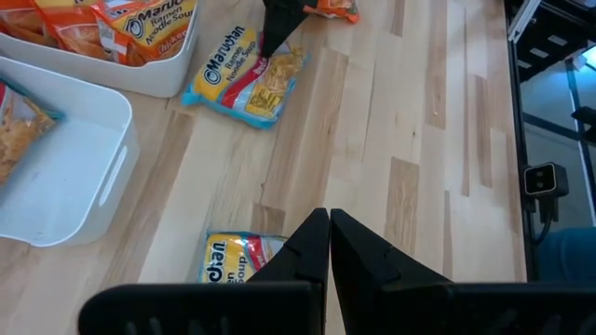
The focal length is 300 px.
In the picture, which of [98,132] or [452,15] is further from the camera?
[452,15]

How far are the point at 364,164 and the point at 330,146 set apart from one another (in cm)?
5.3

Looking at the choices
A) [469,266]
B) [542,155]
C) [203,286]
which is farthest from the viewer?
[542,155]

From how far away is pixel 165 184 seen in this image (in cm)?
32.8

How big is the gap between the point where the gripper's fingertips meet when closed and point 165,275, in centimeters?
25.4

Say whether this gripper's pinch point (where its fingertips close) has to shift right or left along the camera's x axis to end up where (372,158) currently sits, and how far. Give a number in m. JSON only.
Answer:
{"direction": "right", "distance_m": 0.088}

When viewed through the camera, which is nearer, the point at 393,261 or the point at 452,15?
the point at 393,261

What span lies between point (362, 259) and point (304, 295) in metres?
0.04

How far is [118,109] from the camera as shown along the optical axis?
0.939 feet

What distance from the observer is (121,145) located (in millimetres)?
262

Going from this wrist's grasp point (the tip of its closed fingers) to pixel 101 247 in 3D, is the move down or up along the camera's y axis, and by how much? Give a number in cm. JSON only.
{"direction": "down", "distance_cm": 5.5}

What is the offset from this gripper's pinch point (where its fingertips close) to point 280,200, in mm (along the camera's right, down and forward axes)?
(-34, 16, 250)

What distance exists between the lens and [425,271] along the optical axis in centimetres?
6.3

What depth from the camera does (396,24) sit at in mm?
518

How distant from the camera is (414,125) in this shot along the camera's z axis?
1.500 ft

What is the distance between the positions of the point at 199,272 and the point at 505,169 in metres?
0.48

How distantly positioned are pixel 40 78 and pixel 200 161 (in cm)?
15.8

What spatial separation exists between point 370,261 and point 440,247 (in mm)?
385

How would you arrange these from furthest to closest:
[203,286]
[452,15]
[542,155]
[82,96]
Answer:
[542,155] > [452,15] > [82,96] > [203,286]

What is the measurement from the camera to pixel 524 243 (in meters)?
0.44

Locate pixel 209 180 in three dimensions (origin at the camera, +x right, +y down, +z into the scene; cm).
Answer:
(-10.4, 1.1, 34.3)

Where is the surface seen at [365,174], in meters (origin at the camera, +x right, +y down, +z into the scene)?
(0.087, 0.005, 0.404)

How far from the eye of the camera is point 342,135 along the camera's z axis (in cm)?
41.4

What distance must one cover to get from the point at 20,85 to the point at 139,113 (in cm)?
10.1

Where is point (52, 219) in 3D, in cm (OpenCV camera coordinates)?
(-23.7, 4.6, 28.5)

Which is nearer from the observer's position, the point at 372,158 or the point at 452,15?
the point at 372,158

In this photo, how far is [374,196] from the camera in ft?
1.31
